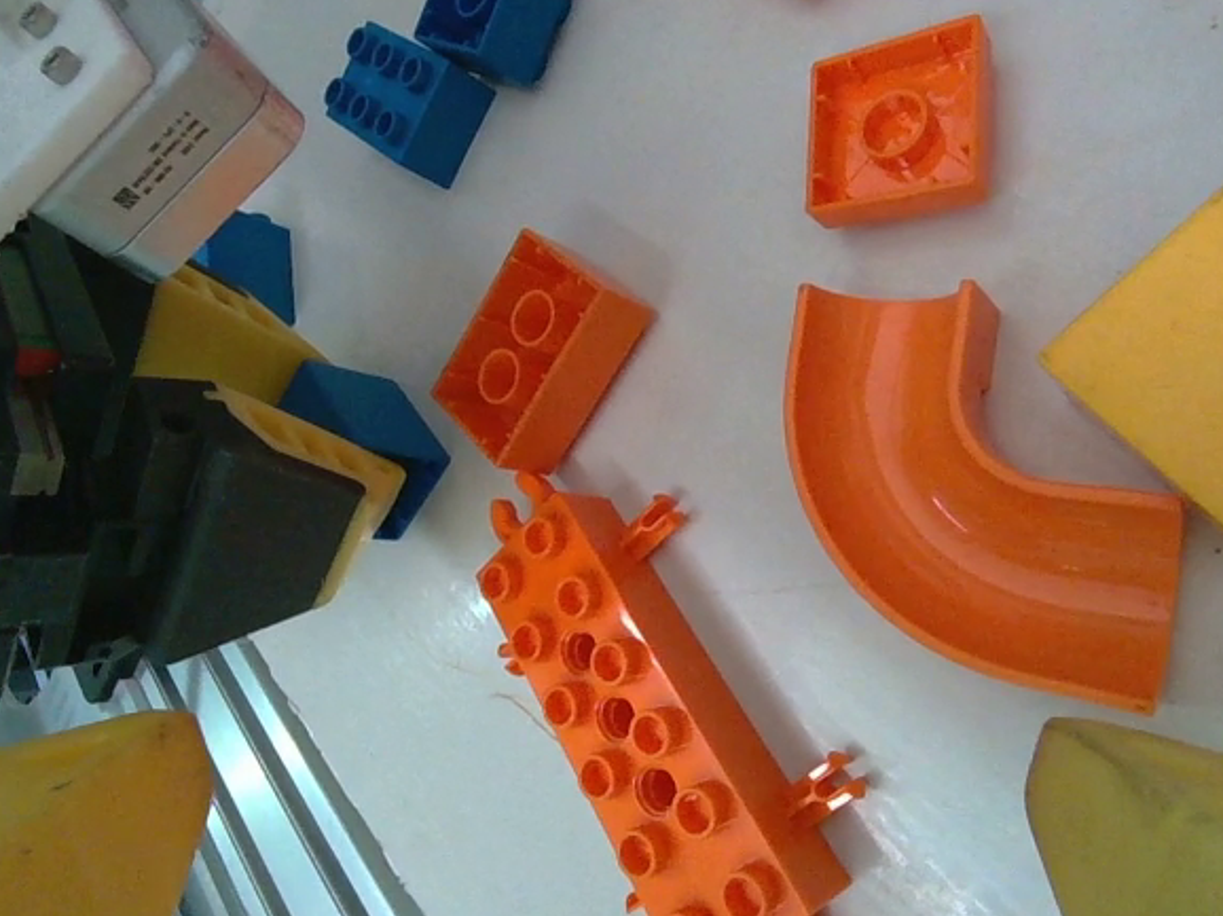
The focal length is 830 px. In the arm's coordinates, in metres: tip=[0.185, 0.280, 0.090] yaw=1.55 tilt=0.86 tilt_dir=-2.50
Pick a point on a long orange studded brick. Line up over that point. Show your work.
Long orange studded brick: at (665, 745)
Spot straight below the gripper: (863, 696)
Error right in the image ≈ -0.031 m
Error up in the image ≈ -0.010 m
Image right, in the arm's axes = (cos(yaw), sin(yaw)) = (cos(1.55), sin(1.55)) = (0.021, 1.000)
Image up, in the arm's axes = (-sin(yaw), cos(yaw)) = (-1.000, 0.021)
Move = error right × image right + error up × image up = -0.031 × (0.021, 1.000) + (-0.010) × (-1.000, 0.021) = (0.009, -0.031) m
Target = tip + move = (0.185, 0.280) + (0.009, -0.031) = (0.194, 0.249) m
Distance to move = √(0.009² + (-0.031)²) = 0.032 m
Lined up before moving (within 0.02 m)? 0.032 ≥ 0.02, so no
